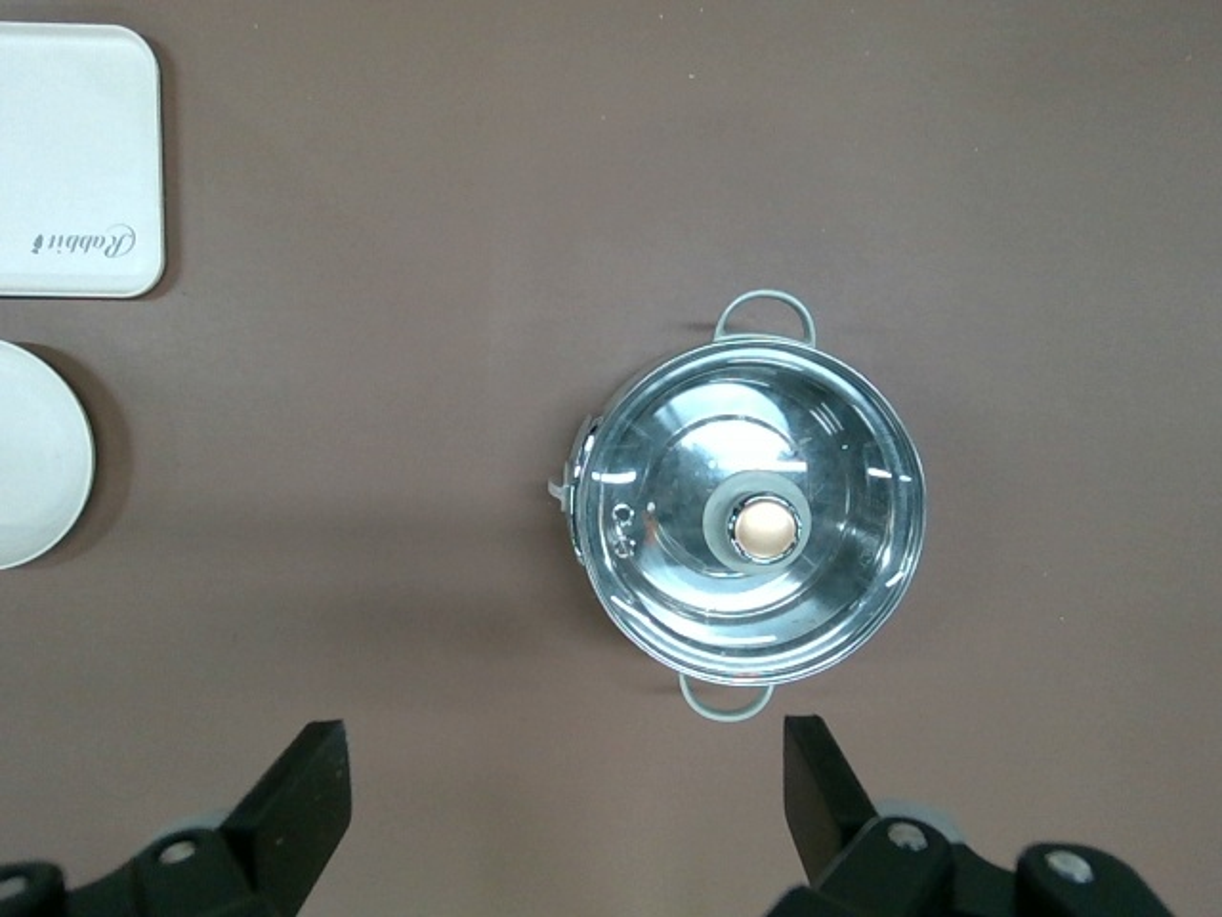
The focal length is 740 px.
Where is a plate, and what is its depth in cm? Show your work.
Location: (35, 457)
Edge pixels: (47, 365), (47, 551)
Size in pixels = 551 - 365 = 186 px
True size: about 15.8 cm
Depth = focal length * true size / size in pixels = 740 * 15.8 / 186 = 62.9 cm
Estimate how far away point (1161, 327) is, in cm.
62.6
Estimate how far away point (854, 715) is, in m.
0.655
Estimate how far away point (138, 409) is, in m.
0.637
